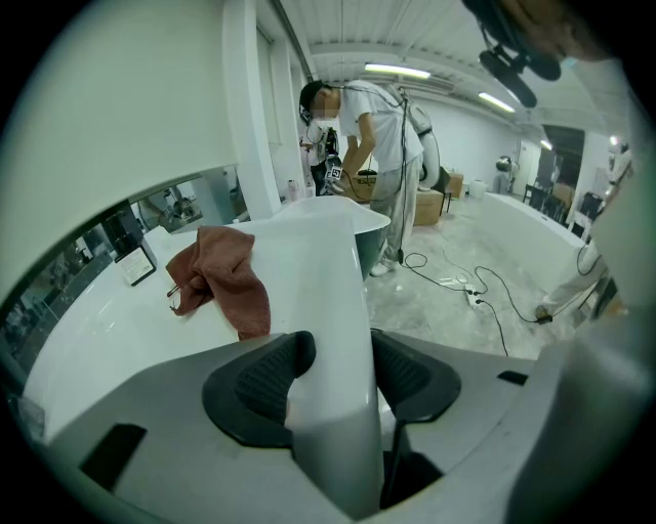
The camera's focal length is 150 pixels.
How far apart, point to point, are the red-brown cloth @ x=220, y=276 and pixel x=420, y=267? In meters, please. Roughly is fine.
Around 1.5 meters.

